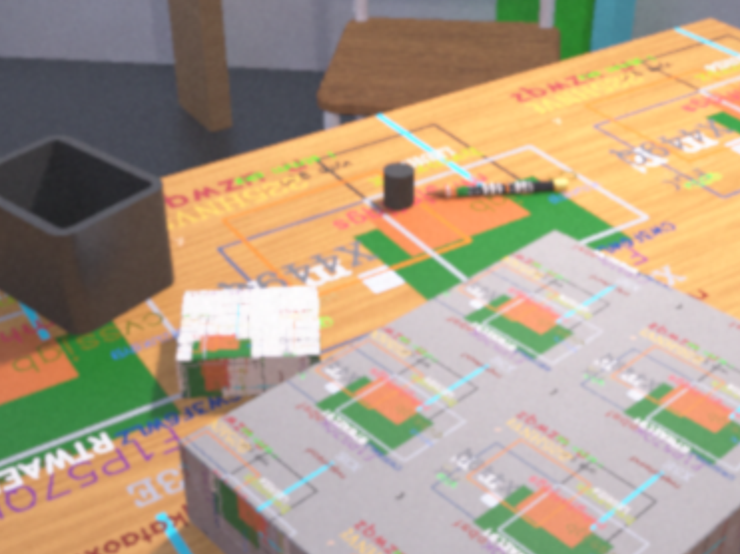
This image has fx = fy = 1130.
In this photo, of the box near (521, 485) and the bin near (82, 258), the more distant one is the bin.
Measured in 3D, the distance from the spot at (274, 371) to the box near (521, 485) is 183 mm.
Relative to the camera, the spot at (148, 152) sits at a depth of 2860 mm.
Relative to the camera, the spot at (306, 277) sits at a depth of 761 mm.
